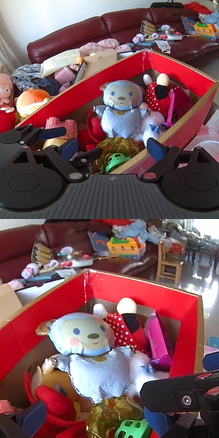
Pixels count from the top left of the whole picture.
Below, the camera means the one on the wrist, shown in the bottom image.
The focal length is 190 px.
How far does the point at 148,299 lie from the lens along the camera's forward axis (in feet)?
1.29

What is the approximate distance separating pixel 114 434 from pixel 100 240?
2196mm

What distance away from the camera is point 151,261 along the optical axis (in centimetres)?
231.2

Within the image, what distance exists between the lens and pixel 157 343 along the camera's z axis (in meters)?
0.31

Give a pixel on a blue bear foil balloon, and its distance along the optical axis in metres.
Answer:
(88, 347), 0.259 metres

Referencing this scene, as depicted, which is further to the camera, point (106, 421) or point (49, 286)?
point (49, 286)

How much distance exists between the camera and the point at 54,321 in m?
0.29

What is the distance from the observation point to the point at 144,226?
247.2 centimetres

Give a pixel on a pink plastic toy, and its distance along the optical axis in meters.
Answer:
(159, 337), 0.309 meters

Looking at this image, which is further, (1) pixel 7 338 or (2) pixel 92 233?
(2) pixel 92 233

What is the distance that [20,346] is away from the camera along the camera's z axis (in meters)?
0.28

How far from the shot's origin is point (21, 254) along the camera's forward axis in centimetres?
136.7

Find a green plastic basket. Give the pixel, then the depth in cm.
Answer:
[130, 435], 18.8 cm

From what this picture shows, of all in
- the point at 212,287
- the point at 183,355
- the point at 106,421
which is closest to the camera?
the point at 106,421

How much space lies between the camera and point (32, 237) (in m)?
1.44

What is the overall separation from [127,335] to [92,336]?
0.295ft

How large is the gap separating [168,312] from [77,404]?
0.26 meters

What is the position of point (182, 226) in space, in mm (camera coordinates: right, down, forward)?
(1996, -2875, 4449)

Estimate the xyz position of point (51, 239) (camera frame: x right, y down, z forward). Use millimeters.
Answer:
(-527, -856, 1618)

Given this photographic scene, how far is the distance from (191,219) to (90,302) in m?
5.49
